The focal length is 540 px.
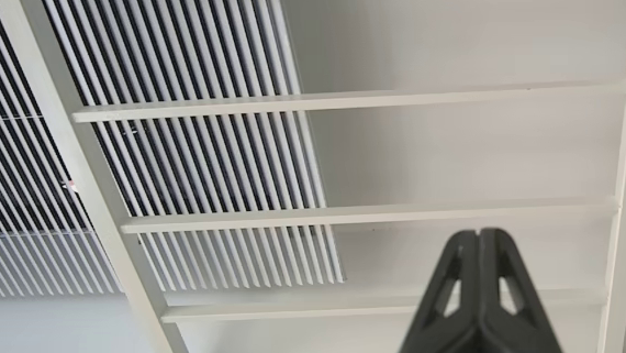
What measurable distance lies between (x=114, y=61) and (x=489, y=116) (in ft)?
2.055

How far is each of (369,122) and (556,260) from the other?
1.607 ft

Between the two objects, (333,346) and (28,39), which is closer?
(28,39)

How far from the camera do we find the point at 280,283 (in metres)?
1.134

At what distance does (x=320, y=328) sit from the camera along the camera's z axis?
115.9 cm

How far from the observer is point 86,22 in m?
0.904

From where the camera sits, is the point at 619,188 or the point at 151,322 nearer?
the point at 619,188

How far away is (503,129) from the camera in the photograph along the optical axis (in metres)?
0.992

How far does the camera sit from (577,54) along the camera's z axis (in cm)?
89.1

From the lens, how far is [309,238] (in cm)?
105.7

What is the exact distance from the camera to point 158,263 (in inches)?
45.09

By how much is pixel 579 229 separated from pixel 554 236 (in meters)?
0.055

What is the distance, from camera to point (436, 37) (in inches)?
37.37

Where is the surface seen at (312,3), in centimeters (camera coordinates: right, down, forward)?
(0.3, -29.9, 98.3)

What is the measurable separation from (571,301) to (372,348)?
42.6cm

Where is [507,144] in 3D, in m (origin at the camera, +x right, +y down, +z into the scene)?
(0.375, -0.064, 1.002)

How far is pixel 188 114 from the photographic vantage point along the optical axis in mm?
928

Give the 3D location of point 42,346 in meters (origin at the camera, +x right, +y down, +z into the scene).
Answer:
(-0.595, 0.388, 1.380)

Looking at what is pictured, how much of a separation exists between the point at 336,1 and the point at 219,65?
0.769ft

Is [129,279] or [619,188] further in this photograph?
[129,279]

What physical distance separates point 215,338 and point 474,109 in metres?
0.731
